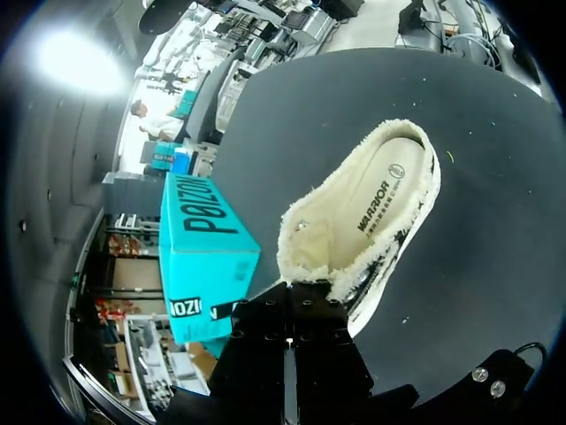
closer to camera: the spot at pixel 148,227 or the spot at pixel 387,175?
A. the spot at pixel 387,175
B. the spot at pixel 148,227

A

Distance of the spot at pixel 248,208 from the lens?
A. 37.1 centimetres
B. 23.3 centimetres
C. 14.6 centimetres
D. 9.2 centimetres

A

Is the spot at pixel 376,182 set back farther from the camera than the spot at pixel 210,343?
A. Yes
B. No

B

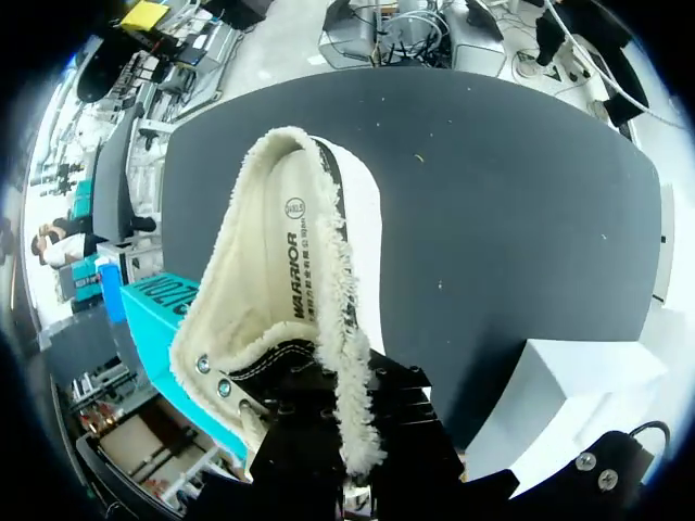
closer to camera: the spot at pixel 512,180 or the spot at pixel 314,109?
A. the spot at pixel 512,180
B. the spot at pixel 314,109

A

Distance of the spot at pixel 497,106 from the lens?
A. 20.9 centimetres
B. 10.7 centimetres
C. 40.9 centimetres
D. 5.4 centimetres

A

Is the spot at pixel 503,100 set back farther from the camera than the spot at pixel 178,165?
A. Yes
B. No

B

